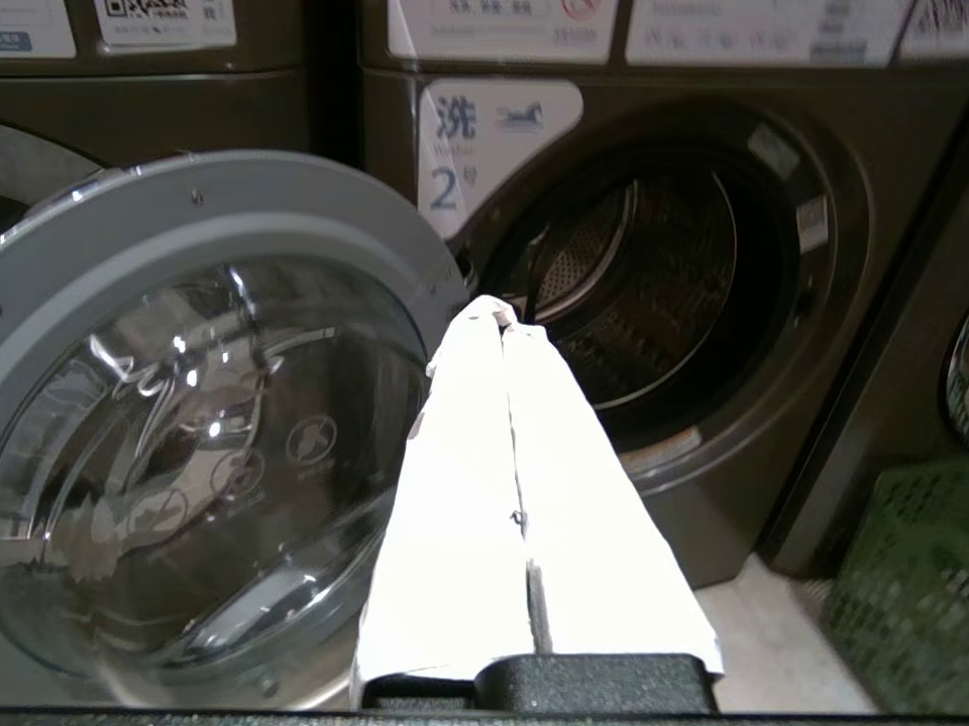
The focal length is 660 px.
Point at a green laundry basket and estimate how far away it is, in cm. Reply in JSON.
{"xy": [957, 598], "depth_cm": 85.7}
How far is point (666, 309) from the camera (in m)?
1.189
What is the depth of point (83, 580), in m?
0.509
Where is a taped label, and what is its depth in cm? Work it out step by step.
Position in the image: (491, 122)
Opposite edges: (436, 81), (516, 169)
Size in the image = sqrt((516 - 436)^2 + (169 - 81)^2) = 119 px
Real size: about 11.1 cm
Distance from the camera = focal length * real size / size in the image = 660 * 11.1 / 119 = 61.6 cm
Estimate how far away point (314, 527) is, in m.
0.674
